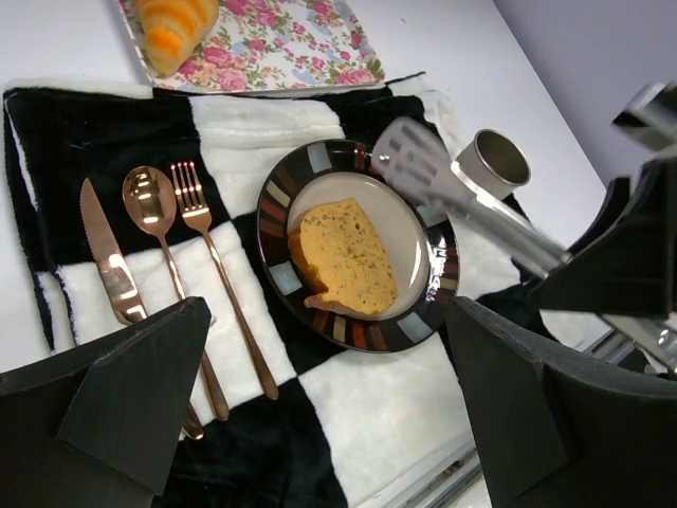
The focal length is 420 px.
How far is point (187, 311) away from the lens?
0.128 meters

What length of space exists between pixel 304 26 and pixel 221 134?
22.9 cm

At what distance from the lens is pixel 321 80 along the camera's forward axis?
493 millimetres

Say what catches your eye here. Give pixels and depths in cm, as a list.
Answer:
- croissant [175, 25]: 38.5 cm
- bun slice [341, 257]: 36.8 cm
- knife [106, 254]: 30.5 cm
- checked mat [264, 116]: 40.6 cm
- floral napkin [296, 42]: 49.8 cm
- plate [276, 279]: 34.5 cm

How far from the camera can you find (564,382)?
0.071m

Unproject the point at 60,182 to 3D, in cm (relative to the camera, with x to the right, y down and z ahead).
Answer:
(-21.2, -5.8, 30.9)

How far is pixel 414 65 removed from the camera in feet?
1.927

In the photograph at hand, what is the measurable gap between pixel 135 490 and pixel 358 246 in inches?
11.86

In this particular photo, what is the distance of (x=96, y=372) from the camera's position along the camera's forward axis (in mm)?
82

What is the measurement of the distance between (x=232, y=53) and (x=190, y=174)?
0.175 metres

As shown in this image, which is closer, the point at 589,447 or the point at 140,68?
the point at 589,447

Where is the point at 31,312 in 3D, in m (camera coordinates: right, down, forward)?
(-0.212, 0.036, 0.279)

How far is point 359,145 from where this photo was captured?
43.8cm

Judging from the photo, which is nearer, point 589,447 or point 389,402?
point 589,447

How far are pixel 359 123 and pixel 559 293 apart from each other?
28.7 cm

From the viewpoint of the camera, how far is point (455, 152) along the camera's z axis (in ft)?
1.756

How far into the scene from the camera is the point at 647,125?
288 mm

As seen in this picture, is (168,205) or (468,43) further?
(468,43)
